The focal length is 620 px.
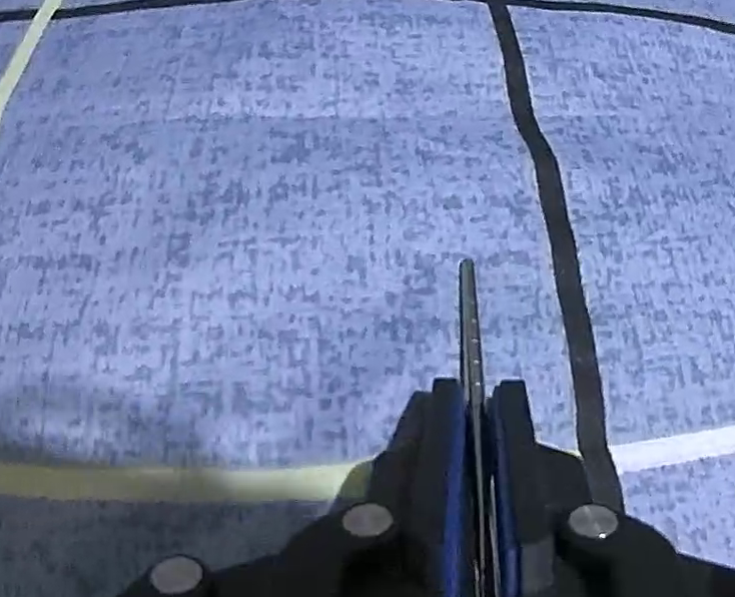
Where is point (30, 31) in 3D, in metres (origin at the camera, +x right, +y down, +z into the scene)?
(-0.122, -0.088, 0.178)

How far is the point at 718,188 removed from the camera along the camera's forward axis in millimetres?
158

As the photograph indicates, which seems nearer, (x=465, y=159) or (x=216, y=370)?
(x=216, y=370)

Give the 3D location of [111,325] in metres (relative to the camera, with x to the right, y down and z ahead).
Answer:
(-0.058, 0.007, 0.130)

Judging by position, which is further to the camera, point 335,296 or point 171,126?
point 171,126

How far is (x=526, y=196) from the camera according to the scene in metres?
0.15

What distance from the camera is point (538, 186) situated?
15.5 cm

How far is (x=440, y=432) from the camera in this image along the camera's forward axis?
0.336 feet

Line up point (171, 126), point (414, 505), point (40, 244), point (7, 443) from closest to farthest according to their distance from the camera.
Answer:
1. point (414, 505)
2. point (7, 443)
3. point (40, 244)
4. point (171, 126)

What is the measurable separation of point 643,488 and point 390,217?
85 millimetres

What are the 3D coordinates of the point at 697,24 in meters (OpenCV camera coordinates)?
(0.126, -0.106, 0.198)

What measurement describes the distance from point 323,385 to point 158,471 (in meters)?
0.04

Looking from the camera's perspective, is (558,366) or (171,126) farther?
(171,126)

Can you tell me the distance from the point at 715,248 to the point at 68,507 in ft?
0.56

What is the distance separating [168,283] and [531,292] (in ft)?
0.27

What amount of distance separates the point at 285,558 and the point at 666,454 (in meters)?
0.09

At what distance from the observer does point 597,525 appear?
0.249ft

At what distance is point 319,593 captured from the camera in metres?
0.07

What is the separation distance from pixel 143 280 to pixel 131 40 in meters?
0.09

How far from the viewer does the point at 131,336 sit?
0.424ft

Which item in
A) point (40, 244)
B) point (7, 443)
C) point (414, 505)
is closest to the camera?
point (414, 505)

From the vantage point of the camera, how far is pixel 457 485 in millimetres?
91

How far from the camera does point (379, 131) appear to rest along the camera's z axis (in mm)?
162
